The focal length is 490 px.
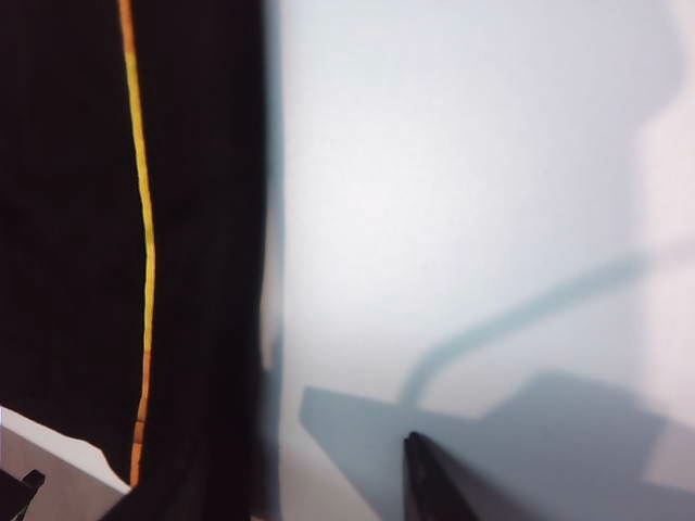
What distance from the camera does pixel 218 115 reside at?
0.370ft

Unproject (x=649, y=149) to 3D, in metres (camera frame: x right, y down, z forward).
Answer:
(0.046, -0.017, 0.078)

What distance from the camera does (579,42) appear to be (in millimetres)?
79

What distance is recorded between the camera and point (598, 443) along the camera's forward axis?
0.091 meters

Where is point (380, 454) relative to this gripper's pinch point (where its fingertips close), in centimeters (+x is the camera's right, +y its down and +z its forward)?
(1.5, 0.9, 2.0)

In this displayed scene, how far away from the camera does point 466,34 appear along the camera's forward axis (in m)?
0.088

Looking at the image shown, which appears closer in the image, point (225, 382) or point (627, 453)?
point (627, 453)

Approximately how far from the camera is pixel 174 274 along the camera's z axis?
12.8 cm

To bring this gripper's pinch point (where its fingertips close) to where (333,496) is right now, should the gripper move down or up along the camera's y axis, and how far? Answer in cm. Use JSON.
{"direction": "down", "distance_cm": 2.3}

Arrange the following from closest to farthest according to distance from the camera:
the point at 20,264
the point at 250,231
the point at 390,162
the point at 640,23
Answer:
the point at 640,23
the point at 390,162
the point at 250,231
the point at 20,264

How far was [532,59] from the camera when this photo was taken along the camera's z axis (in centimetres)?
8.3

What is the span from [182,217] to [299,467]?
71 mm

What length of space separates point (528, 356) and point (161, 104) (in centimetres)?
10.0

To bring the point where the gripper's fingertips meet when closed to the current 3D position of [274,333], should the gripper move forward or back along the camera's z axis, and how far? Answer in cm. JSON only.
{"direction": "forward", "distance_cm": 3.0}

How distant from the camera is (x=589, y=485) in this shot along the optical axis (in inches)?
3.66

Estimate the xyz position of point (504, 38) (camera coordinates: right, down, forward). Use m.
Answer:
(0.026, -0.038, 0.085)

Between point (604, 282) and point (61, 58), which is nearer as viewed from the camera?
point (604, 282)

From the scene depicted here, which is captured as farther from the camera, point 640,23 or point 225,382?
point 225,382

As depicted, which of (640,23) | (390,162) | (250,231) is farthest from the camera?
(250,231)

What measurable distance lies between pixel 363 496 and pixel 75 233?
113mm

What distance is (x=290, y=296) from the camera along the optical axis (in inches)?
4.74

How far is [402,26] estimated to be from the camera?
0.306 feet

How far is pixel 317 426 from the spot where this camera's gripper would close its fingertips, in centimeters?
2.9

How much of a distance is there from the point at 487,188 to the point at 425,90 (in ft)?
0.072

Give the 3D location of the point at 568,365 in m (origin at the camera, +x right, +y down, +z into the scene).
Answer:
(0.039, 0.019, 0.091)

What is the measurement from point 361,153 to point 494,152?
0.028 metres

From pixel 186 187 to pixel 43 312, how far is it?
0.295ft
